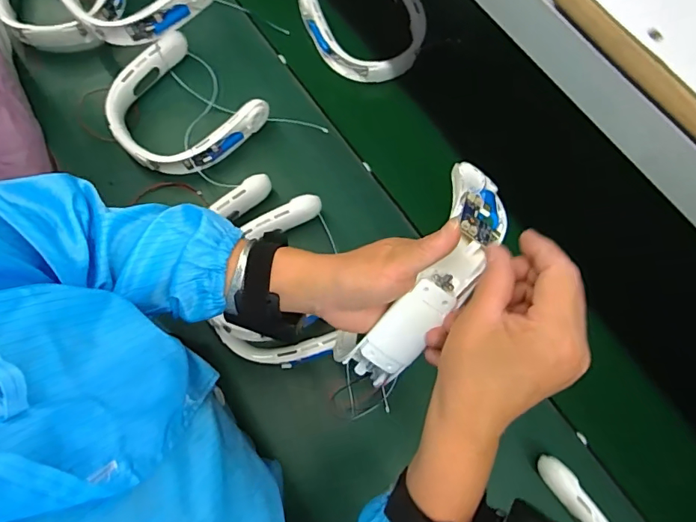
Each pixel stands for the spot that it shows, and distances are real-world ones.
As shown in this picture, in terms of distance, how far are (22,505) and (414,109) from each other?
2.869 ft

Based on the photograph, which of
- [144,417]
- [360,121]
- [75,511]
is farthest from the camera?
[360,121]

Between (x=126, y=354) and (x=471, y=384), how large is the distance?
21.4cm

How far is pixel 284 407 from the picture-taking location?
68.6cm

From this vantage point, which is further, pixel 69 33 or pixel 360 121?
pixel 360 121

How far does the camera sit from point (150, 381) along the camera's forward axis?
0.297m

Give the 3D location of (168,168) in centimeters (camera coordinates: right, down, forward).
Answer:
(-27.9, -14.3, 73.9)

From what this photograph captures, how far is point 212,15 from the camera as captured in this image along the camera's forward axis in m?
0.843

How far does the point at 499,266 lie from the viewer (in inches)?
12.00

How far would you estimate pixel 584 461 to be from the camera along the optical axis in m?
0.656

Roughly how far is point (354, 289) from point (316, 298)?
0.115 feet

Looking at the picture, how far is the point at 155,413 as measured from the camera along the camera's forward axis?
0.939 ft

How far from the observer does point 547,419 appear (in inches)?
26.14

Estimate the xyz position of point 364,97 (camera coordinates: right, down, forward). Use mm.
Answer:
(31, -319, 928)

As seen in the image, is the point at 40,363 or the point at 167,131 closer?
the point at 40,363

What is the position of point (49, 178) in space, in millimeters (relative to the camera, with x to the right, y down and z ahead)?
(-235, -65, 375)

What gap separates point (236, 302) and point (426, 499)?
0.204 metres

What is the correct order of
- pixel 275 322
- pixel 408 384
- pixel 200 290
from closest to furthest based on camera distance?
pixel 200 290
pixel 275 322
pixel 408 384

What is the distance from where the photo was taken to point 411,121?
3.080ft

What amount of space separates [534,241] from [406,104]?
0.696 m

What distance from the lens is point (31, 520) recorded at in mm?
199

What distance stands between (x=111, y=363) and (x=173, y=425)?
5.7 centimetres

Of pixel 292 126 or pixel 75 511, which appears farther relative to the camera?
pixel 292 126
